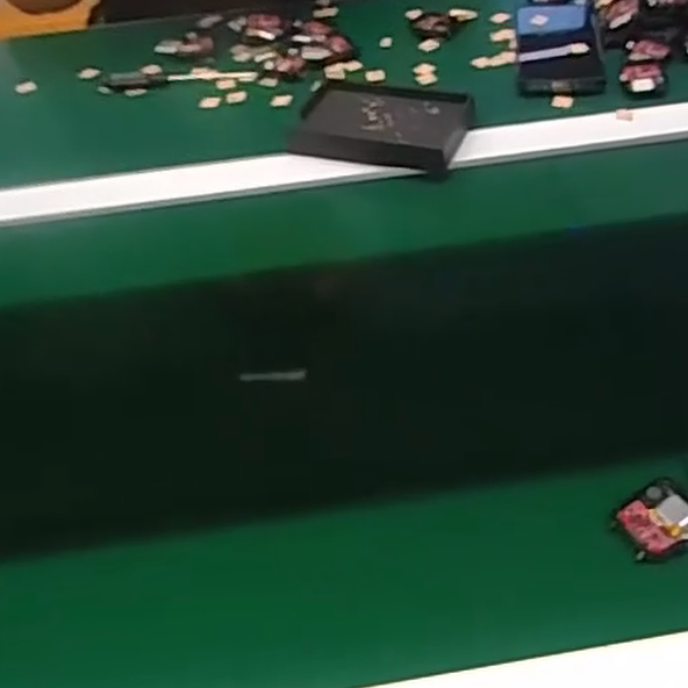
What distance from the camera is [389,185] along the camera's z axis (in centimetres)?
66.2

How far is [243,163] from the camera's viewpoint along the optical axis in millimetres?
701

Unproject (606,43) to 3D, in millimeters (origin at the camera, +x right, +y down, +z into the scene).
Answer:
(244, -277, 745)

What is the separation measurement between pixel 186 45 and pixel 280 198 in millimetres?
244

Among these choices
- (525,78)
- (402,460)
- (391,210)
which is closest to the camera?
(391,210)

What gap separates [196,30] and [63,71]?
0.437ft

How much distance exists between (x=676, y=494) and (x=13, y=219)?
523 millimetres

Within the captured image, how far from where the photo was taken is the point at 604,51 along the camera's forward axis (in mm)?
736

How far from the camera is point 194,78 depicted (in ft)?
2.640

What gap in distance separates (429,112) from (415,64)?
0.128 metres

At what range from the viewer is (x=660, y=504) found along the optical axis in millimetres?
416

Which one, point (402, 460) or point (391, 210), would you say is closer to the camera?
point (391, 210)

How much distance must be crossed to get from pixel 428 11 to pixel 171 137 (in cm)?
29.5

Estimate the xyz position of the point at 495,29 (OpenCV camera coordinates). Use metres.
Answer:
(0.154, -0.312, 0.815)

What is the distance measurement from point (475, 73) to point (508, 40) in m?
0.063

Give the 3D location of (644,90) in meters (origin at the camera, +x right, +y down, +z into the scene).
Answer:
(0.264, -0.222, 0.699)

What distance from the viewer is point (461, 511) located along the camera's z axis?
2.293 ft

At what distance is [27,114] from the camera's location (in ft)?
2.672

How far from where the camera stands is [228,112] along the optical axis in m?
0.766

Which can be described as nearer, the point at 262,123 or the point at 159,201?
the point at 159,201

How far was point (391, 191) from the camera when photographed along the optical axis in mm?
664

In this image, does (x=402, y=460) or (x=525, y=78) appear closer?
(x=525, y=78)

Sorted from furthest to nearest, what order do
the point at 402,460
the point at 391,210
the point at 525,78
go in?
the point at 402,460, the point at 525,78, the point at 391,210
